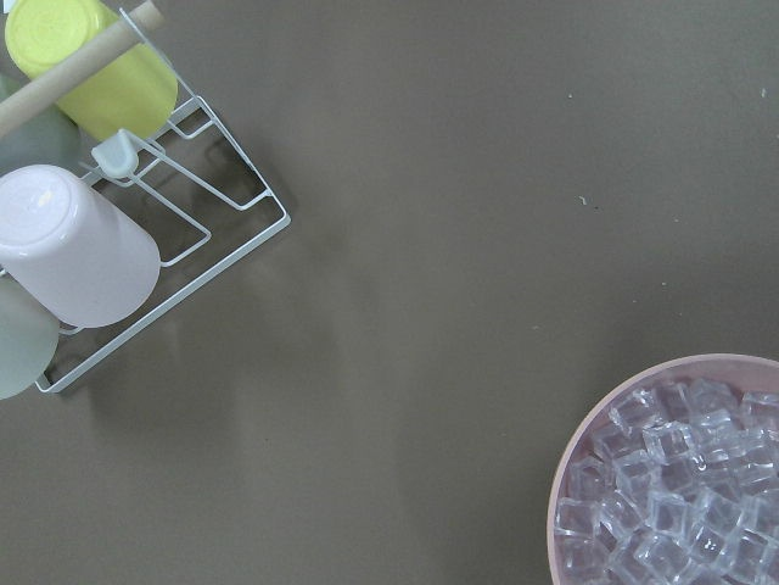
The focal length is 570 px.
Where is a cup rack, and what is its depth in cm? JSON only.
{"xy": [128, 159], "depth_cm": 28.7}
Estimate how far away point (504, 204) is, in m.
0.434
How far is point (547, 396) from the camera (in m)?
0.406
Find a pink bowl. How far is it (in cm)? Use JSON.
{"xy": [747, 372], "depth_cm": 32.3}
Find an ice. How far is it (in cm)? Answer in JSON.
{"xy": [577, 518], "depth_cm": 34.4}
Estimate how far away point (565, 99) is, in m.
0.446
